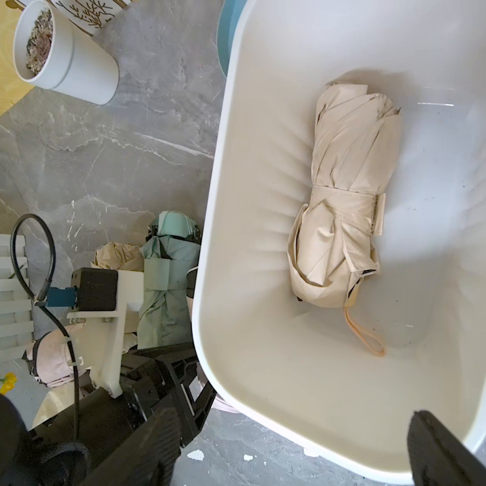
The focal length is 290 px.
left/right shift for the cream umbrella at 348,200	0.05m to the right.
the cream umbrella at 348,200 forward separation from the jaw tips along the gripper's pointing direction	0.16m.
